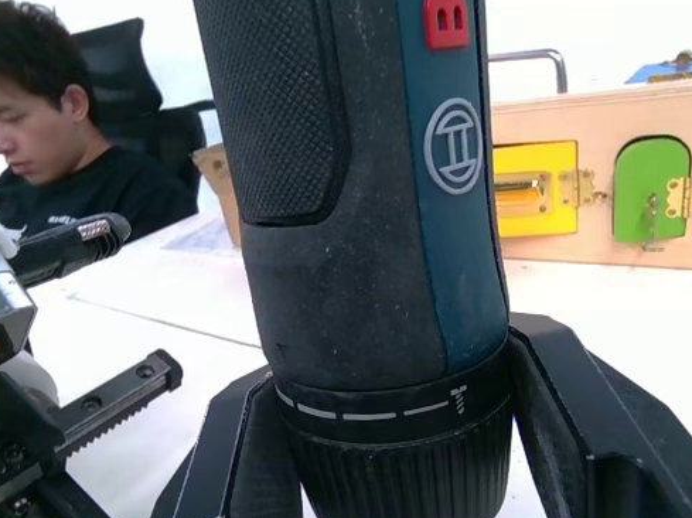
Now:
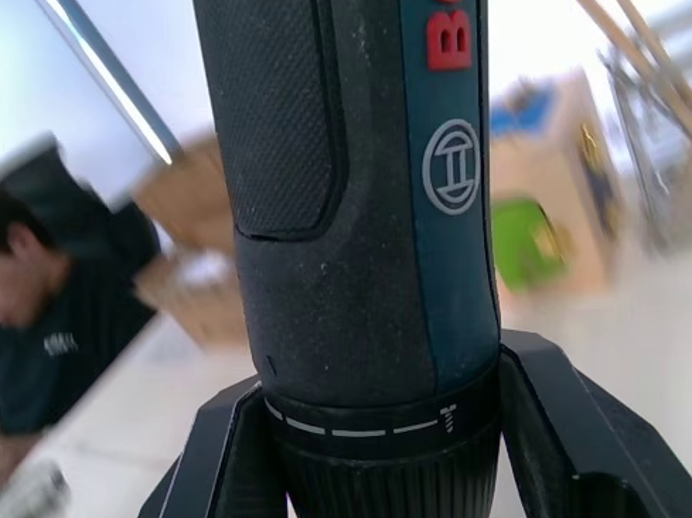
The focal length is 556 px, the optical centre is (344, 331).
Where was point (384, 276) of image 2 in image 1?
moved
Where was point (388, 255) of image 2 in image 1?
moved
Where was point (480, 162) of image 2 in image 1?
on the gripper
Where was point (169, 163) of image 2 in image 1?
hidden
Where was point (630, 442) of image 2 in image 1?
on the gripper
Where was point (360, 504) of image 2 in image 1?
on the gripper
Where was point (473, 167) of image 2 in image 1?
on the gripper
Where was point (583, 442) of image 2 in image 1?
on the gripper
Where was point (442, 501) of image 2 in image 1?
on the gripper
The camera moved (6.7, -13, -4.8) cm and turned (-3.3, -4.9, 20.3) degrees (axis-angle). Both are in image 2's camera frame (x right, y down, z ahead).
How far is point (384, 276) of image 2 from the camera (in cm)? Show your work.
Same point in image 1: it moved, so can't triangulate
Estimated depth ≈ 6.6 cm
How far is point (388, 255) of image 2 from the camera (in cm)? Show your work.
Same point in image 1: it moved, so can't triangulate
Estimated depth ≈ 6.5 cm
